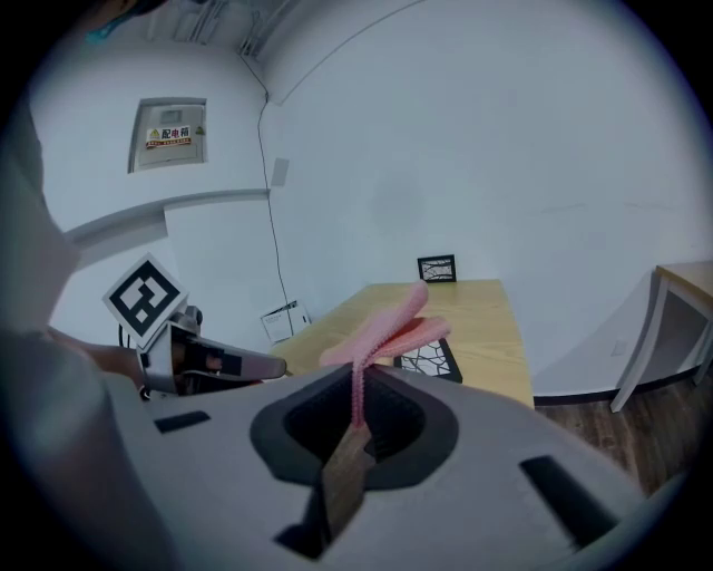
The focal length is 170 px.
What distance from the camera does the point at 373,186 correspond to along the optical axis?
69.4 cm

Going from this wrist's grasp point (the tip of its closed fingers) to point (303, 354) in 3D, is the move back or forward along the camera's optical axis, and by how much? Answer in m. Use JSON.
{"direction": "forward", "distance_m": 0.304}

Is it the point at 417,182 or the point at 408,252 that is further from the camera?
the point at 408,252

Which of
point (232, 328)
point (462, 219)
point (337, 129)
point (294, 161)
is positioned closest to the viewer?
point (462, 219)

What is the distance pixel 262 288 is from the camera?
99.5 centimetres

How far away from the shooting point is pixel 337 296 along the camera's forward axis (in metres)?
1.055

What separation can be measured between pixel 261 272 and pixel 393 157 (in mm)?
976

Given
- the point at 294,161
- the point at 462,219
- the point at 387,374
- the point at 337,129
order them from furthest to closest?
the point at 294,161 > the point at 337,129 > the point at 462,219 > the point at 387,374

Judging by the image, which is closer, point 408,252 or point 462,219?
point 462,219

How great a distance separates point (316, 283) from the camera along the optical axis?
1139 mm

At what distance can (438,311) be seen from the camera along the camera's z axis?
0.448 metres

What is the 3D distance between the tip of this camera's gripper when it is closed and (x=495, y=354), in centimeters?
31.1

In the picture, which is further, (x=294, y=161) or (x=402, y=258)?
(x=294, y=161)

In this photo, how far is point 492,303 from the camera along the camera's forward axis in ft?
1.303

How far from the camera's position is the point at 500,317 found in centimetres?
33.3

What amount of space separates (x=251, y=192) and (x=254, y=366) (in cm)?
118.1

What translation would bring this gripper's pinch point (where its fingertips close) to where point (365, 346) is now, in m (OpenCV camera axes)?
(0.013, -0.010, -0.003)

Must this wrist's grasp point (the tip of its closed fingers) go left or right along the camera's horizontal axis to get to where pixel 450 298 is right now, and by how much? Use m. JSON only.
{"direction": "right", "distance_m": 0.311}

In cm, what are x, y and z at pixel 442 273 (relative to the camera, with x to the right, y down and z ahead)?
(34.7, -2.5, 63.3)

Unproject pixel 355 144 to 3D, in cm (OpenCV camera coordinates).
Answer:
(-0.3, -64.1, 66.9)

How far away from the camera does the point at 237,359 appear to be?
0.129 meters

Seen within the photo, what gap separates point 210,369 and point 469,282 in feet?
2.355

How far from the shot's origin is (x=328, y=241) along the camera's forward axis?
3.145 ft

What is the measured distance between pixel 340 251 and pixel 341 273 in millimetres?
132

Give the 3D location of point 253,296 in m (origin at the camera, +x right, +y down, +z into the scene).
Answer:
(-0.642, 0.100, 0.948)

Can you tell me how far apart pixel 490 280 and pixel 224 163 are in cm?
151.2

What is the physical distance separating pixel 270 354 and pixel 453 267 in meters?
0.703
